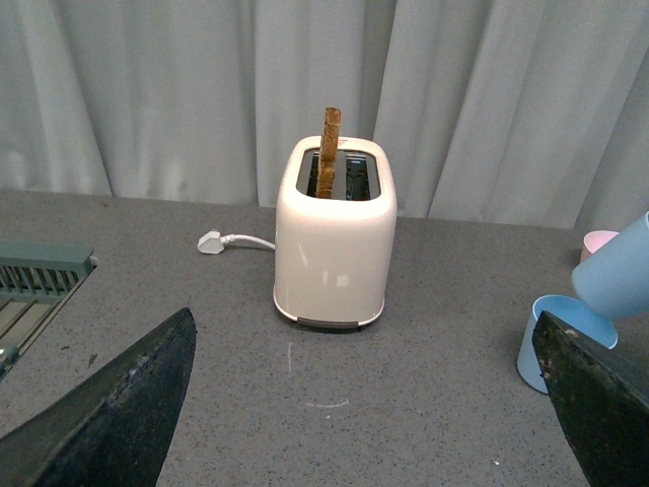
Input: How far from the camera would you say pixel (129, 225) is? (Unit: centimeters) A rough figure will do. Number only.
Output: 67
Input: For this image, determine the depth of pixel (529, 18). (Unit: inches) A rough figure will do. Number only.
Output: 21
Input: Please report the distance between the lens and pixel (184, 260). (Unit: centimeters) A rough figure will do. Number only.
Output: 59
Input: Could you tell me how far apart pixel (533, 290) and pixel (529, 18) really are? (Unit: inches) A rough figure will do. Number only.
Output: 15
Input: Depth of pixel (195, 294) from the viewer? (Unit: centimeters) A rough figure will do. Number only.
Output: 53
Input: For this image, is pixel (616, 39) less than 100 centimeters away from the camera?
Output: yes
